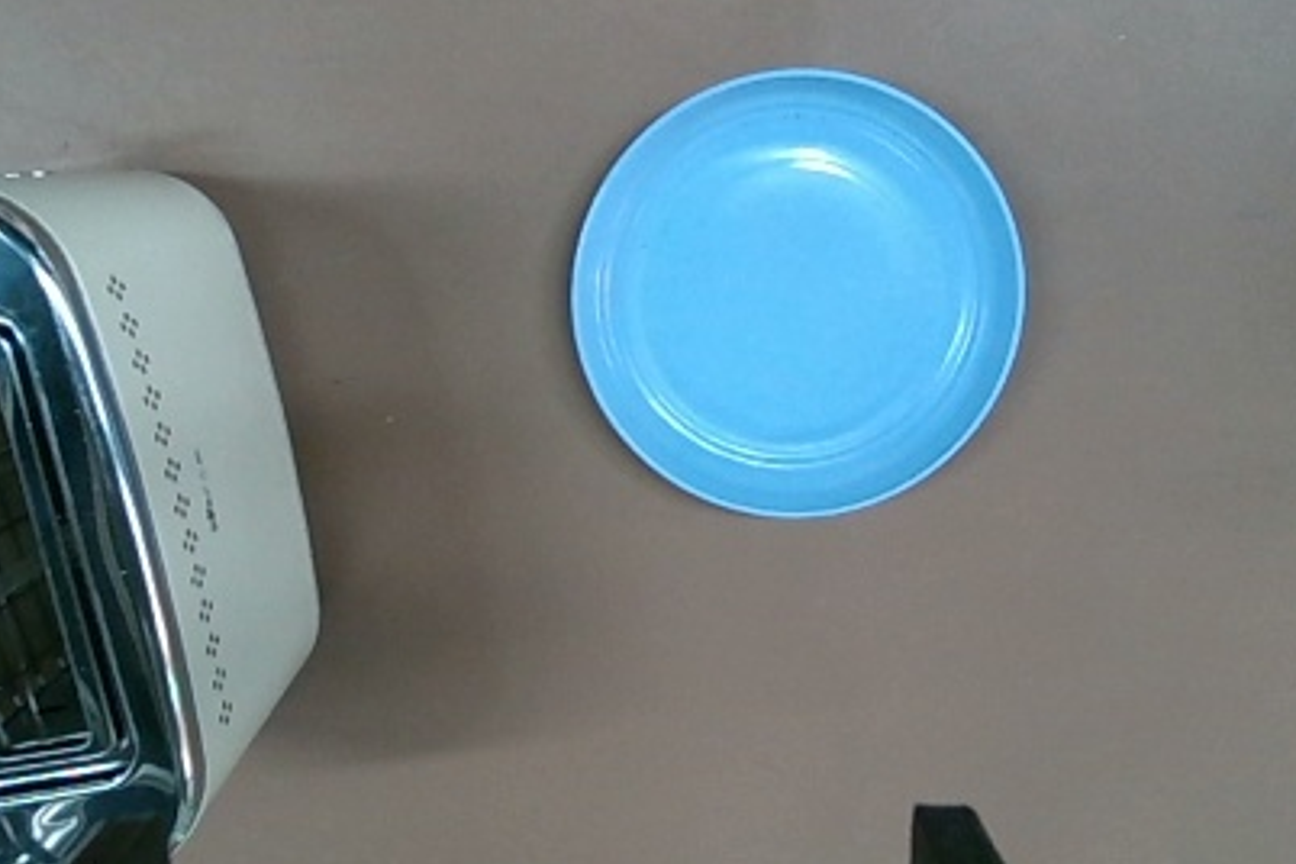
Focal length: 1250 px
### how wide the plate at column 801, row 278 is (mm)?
It's about 201 mm across.

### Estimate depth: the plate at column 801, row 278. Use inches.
22.2 in.

